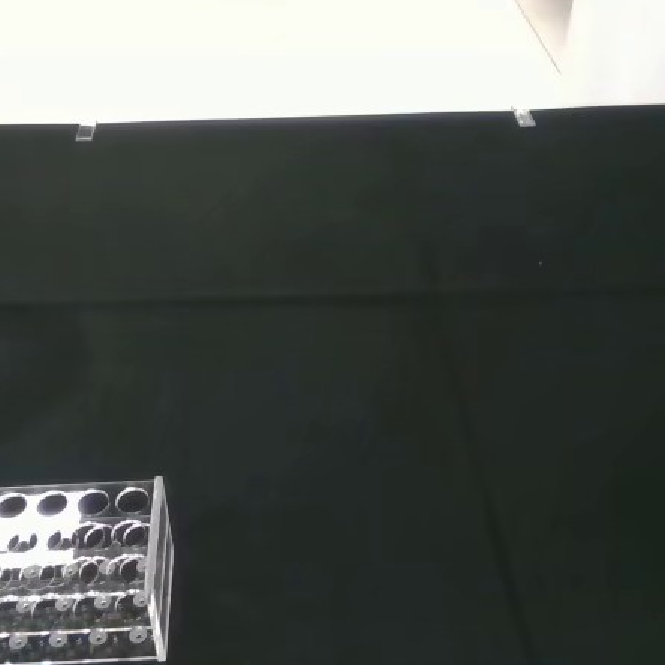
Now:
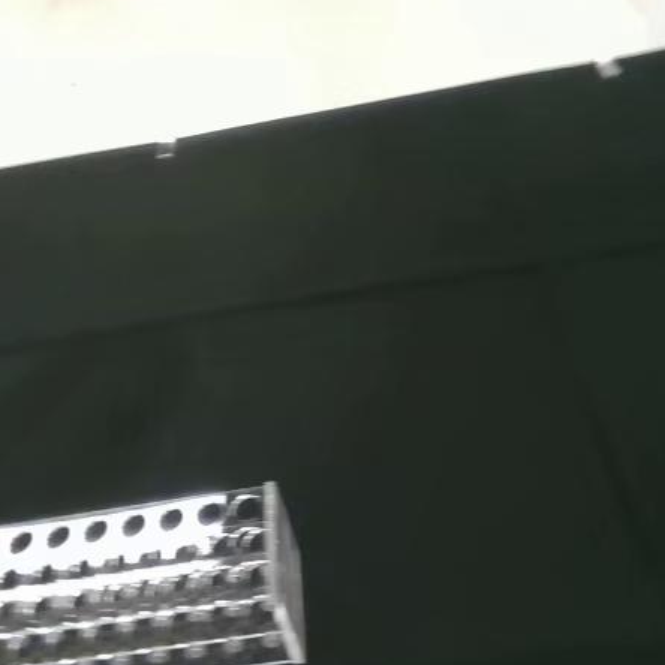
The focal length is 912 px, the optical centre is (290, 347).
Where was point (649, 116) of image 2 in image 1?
[556, 171]
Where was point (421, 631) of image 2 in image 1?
[287, 639]
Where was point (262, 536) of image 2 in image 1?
[144, 531]
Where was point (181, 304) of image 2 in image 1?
[84, 289]
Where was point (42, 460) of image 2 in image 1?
out of view
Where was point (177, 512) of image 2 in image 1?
[59, 498]
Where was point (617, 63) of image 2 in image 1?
[533, 115]
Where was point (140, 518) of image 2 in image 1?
[19, 500]
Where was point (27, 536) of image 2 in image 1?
out of view
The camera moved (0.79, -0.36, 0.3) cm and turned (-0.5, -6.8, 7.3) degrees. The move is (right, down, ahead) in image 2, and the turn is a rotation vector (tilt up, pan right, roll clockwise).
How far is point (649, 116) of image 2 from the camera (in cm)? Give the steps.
Match in image 1: (556, 171)
Lens distortion: small
Without the rotation = (556, 171) rotated by (0.5, 6.8, -7.3) degrees = (652, 114)
Shift in x = 652 − 649 = 3 px, too small to triangulate
Depth ≈ 92.5 cm
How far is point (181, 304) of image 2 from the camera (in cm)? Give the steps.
Match in image 1: (84, 289)
Lens distortion: small
Without the rotation = (84, 289) rotated by (0.5, 6.8, -7.3) degrees = (189, 302)
Shift in x = 189 − 181 = 8 px, too small to triangulate
Depth ≈ 83.1 cm
